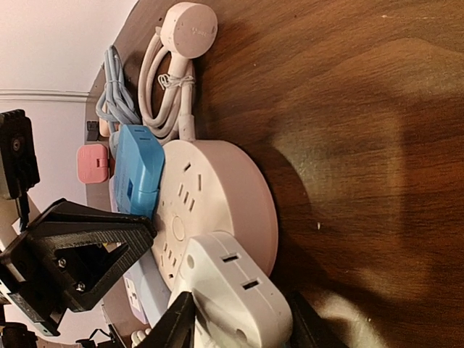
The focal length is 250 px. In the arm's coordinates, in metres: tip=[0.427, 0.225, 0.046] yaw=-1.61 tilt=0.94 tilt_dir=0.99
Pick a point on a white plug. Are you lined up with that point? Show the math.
White plug: pixel (232, 293)
Spot straight below the gripper: (239, 304)
Gap right in the image: about 0.013 m, after correcting for the viewing angle (in raw pixels, the point is left of the landing spot)
Gap up in the image: about 0.016 m
Image right, in the arm's axes = (cos(yaw), sin(yaw)) = (cos(-1.61), sin(-1.61)) = (-0.039, -0.999)
Image up, in the arm's axes = (-sin(yaw), cos(yaw)) = (0.999, -0.039)
Move = gap right * image right + gap up * image up = 0.013 * (-0.039, -0.999) + 0.016 * (0.999, -0.039) = (0.015, -0.014) m
Target = tip + move = (0.427, 0.225) + (0.015, -0.014) = (0.442, 0.211) m
Distance to move = sqrt(0.015^2 + (-0.014)^2) = 0.021 m
Lined up (within 0.02 m)? 0.021 >= 0.02, so no
